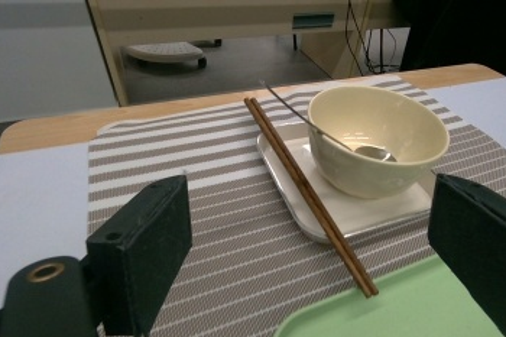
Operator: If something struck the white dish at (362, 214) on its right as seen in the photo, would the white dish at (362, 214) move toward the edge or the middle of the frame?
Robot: The middle.
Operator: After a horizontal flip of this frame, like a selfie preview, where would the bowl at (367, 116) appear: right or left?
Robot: Left.
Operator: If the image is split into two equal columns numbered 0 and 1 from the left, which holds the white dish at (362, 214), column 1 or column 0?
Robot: Column 1.
